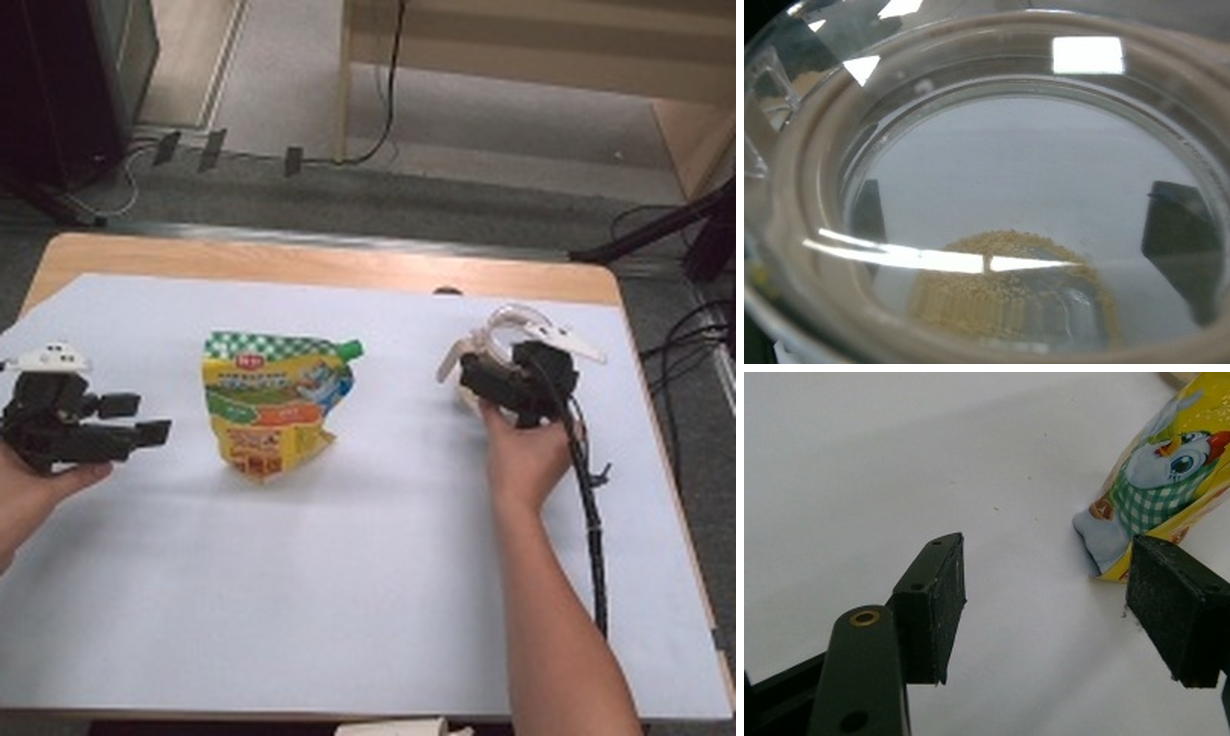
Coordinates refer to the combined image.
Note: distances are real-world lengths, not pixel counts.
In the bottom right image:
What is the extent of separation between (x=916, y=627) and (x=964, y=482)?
0.155 metres

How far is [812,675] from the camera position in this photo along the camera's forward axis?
2.72 inches

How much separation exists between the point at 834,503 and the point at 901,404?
0.328 feet

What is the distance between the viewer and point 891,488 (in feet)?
0.667

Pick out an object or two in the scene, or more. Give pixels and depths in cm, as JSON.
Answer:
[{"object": "pouch", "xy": [1184, 469], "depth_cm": 13.8}]

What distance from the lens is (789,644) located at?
149mm

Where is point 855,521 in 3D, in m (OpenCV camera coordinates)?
(-0.072, -0.018, 0.187)

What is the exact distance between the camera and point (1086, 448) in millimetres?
259

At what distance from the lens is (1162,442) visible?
15.4 centimetres

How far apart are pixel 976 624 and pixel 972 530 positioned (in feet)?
0.191

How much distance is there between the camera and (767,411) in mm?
217

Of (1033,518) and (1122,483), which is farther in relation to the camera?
(1033,518)

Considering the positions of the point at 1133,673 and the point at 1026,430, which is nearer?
the point at 1133,673

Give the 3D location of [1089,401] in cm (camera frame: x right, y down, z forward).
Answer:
(9.5, -14.1, 29.5)

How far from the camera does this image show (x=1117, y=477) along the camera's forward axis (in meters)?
0.180

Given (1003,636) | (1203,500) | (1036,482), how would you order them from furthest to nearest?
(1036,482), (1003,636), (1203,500)

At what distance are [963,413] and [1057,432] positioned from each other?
7.6 cm

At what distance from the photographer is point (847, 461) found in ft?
0.682
